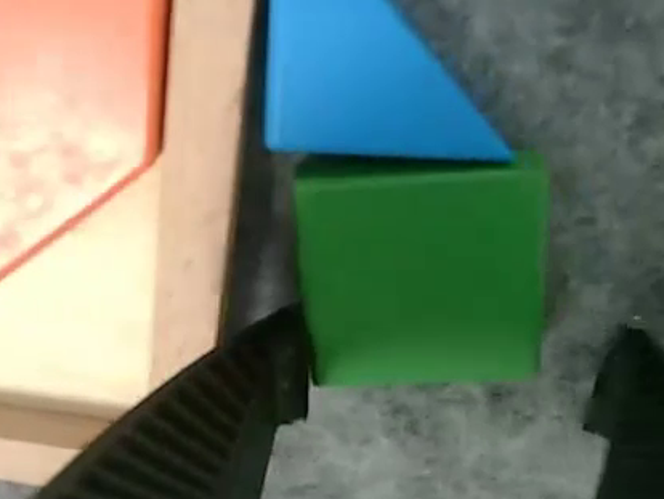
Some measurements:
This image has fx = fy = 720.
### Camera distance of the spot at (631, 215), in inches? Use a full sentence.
The estimated depth of the spot at (631, 215) from the camera is 4.3 in.

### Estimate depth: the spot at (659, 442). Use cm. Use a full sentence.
The spot at (659, 442) is at a depth of 9.1 cm.

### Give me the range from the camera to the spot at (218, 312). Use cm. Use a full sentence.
The spot at (218, 312) lies at roughly 10.9 cm from the camera.

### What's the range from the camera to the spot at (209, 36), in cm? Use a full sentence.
Measured from the camera, the spot at (209, 36) is 9.0 cm away.

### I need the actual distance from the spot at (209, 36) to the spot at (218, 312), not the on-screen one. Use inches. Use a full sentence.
The 3D distance between the spot at (209, 36) and the spot at (218, 312) comes to 1.6 in.

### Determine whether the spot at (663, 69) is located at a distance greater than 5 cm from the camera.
Yes

